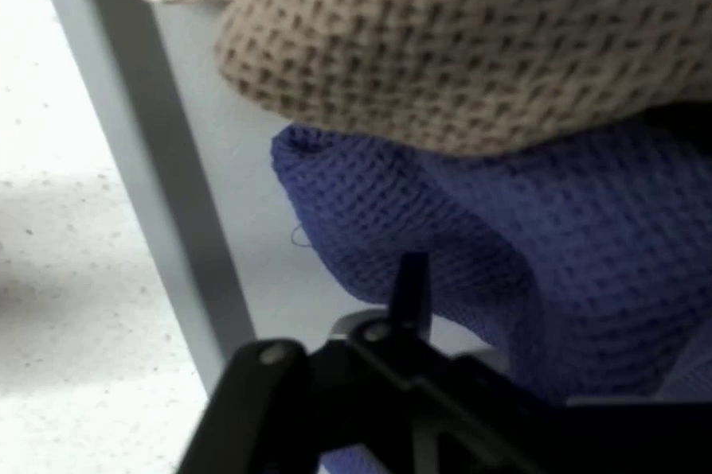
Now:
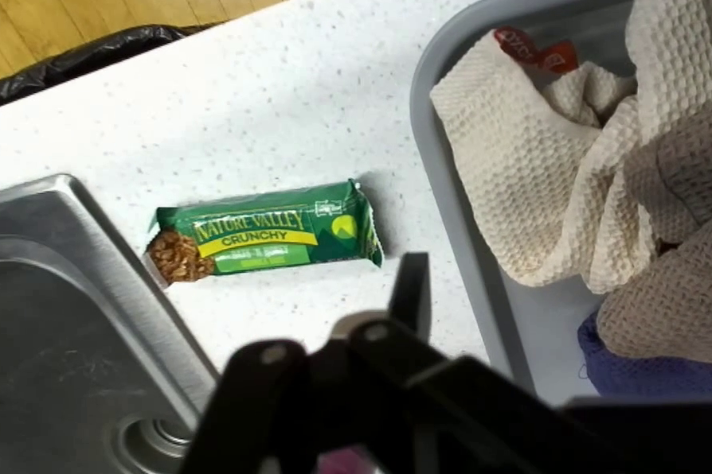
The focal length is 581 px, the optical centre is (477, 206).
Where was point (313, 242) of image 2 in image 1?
out of view
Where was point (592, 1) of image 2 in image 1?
out of view
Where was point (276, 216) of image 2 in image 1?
out of view
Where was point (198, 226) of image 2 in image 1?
out of view
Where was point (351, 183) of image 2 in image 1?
out of view
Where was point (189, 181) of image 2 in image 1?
out of view
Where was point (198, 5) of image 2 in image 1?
out of view
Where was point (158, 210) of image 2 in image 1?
out of view
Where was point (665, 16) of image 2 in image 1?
out of view
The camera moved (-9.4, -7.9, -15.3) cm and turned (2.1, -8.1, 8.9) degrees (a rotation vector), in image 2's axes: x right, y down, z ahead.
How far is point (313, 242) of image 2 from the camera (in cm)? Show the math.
In image 1: out of view, so can't triangulate
Estimated depth ≈ 32.1 cm
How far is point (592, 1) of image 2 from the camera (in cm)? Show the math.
In image 1: out of view, so can't triangulate
Estimated depth ≈ 27.2 cm
